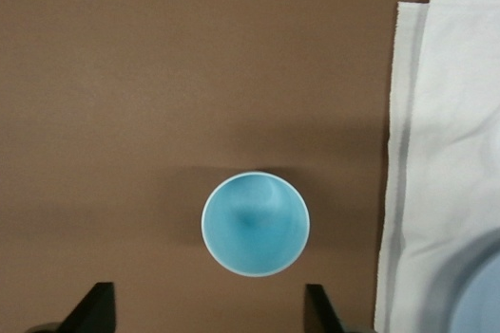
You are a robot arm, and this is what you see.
The left-right offset of the blue cup near (257,223) with respect to the end effector is 3.3 centimeters right.
Depth-wise, along the approach, the blue cup near (257,223) lies in front of the fingers by 17.0 centimeters.
